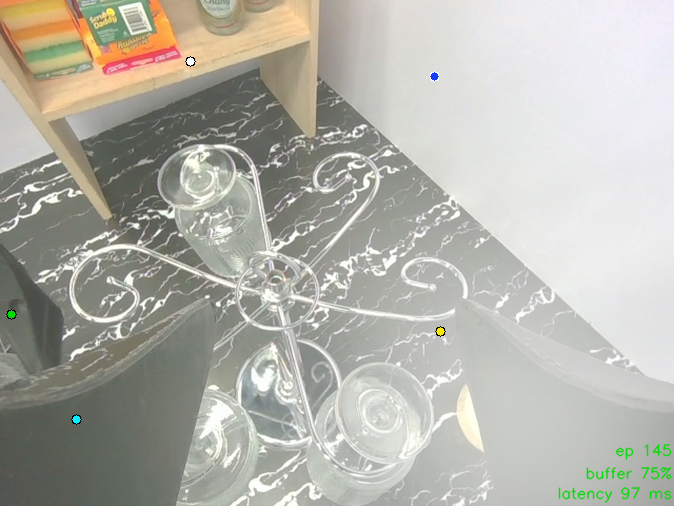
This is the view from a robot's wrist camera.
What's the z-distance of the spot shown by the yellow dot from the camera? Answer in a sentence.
The spot shown by the yellow dot sits 618 millimetres from the camera.

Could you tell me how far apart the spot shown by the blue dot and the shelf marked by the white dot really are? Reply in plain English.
Straight-line distance, the spot shown by the blue dot to the shelf marked by the white dot: 355 millimetres.

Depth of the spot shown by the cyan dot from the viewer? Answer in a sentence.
The photo places the spot shown by the cyan dot at a depth of 70 millimetres.

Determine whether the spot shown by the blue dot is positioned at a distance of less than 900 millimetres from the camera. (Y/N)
Y

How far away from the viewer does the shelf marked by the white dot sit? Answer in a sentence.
Along the camera's viewing axis, the shelf marked by the white dot is 555 millimetres out.

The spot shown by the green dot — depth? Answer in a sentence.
The range from the camera to the spot shown by the green dot is 264 millimetres.

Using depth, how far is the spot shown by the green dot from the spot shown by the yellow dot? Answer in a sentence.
Measured point to point, the spot shown by the green dot and the spot shown by the yellow dot are 512 millimetres apart.

